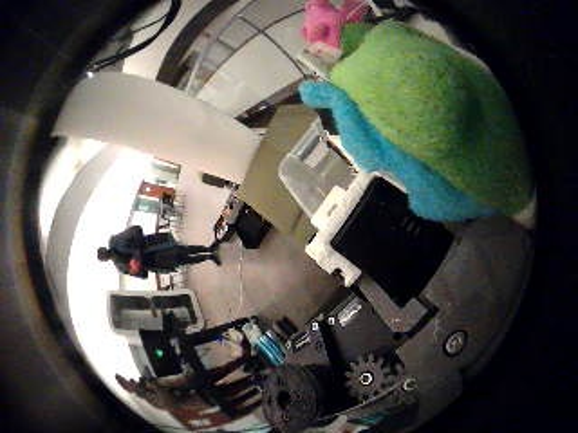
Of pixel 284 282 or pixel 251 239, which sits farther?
pixel 251 239

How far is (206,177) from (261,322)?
2.085 m

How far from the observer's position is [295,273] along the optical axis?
1.121 meters

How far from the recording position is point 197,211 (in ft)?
10.964

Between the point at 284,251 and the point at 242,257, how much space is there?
0.677 m

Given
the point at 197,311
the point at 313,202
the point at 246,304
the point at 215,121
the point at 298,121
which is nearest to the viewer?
the point at 313,202

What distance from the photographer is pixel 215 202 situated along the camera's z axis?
261.6 cm

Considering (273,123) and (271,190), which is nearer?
(271,190)

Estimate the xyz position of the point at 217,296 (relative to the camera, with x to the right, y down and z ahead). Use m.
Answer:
(-1.193, 1.438, 1.939)

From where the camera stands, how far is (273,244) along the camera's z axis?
1.319 meters

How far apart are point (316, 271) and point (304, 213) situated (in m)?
0.617

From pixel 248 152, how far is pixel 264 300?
147.6cm

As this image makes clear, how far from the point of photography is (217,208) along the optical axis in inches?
99.11

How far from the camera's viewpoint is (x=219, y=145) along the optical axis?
0.895 metres

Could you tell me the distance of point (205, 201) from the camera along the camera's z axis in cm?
307.0

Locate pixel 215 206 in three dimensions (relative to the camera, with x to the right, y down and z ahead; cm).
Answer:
(-146.0, -13.7, 258.8)

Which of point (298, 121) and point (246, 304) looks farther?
point (246, 304)

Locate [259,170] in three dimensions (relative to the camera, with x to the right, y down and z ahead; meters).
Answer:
(-0.188, -0.288, 0.880)

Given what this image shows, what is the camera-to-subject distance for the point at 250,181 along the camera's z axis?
93.0 centimetres

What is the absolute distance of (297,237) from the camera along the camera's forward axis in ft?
2.042

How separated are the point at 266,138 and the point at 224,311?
2.446 m

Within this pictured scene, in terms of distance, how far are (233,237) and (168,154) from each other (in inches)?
51.99

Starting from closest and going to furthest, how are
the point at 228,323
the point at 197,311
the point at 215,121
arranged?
the point at 215,121, the point at 228,323, the point at 197,311
